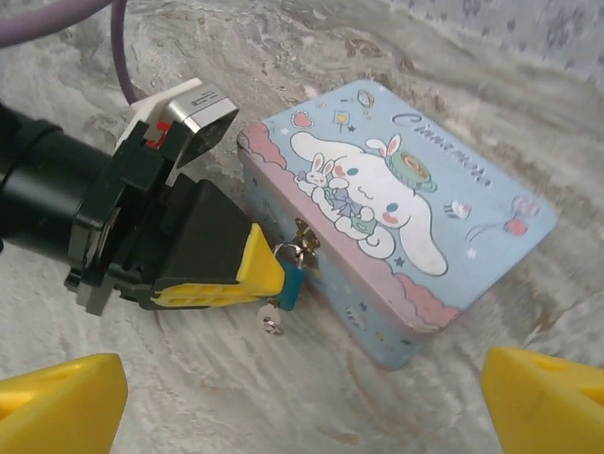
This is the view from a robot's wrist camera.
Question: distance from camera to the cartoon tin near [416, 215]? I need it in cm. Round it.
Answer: 22 centimetres.

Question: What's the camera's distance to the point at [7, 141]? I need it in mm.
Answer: 150 millimetres.

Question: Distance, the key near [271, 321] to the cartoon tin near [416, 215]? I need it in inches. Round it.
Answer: 4 inches.

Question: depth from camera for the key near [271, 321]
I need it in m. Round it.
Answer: 0.23 metres.

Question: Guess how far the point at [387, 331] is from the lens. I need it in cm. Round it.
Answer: 21 centimetres.

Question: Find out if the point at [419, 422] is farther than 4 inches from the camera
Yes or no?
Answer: Yes.

